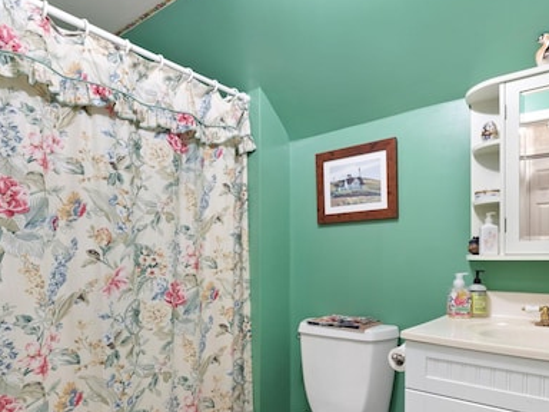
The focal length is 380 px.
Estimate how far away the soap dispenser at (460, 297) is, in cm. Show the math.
Edge pixels: (458, 272), (458, 317)
Real size ≈ 17.7 cm
Apparent size = 317 - 272 = 45 px
Depth = focal length × real size / apparent size = 380 × 17.7 / 45 = 149.5 cm
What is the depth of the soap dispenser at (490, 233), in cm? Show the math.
Edge pixels: (489, 212), (489, 255)
Real size ≈ 16.4 cm
Apparent size = 255 - 212 = 43 px
Depth = focal length × real size / apparent size = 380 × 16.4 / 43 = 144.9 cm
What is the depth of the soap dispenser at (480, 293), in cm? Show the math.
Edge pixels: (477, 269), (480, 317)
Real size ≈ 18.7 cm
Apparent size = √((480 - 477)² + (317 - 269)²) = 48 px
Depth = focal length × real size / apparent size = 380 × 18.7 / 48 = 148.0 cm
